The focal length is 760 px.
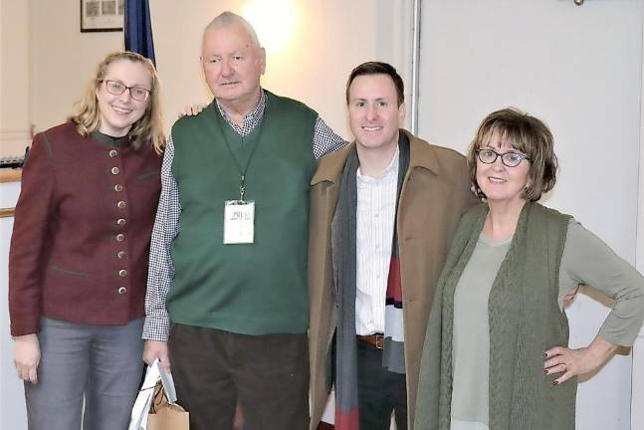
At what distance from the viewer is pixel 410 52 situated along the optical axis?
322cm

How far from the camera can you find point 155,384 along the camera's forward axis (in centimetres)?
221

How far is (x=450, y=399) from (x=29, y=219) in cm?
127

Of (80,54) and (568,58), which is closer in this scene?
(568,58)

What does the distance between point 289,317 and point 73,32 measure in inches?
141

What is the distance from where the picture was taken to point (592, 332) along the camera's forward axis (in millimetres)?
2912

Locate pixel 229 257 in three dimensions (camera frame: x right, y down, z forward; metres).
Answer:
(-0.26, 0.12, 2.11)

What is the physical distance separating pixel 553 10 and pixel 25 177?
1980mm

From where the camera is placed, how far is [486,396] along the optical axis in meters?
1.84

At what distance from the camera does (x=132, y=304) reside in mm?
2287

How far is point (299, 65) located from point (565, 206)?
1.41m

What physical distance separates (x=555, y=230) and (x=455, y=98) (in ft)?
4.69

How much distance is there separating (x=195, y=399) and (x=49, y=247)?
63cm

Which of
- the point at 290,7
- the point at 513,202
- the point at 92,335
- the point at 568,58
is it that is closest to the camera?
the point at 513,202

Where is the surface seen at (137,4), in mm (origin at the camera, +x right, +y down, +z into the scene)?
(-788, -901, 3258)

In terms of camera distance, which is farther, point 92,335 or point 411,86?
point 411,86

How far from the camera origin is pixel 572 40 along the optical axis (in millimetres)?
2854

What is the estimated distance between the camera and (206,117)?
7.32 feet

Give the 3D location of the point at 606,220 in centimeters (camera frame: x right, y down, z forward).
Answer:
(107, 2, 285)

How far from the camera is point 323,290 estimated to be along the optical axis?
2121 mm

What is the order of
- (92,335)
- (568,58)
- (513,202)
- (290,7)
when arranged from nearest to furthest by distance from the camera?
(513,202), (92,335), (568,58), (290,7)

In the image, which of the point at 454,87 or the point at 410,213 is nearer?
the point at 410,213

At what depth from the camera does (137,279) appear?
7.55 ft
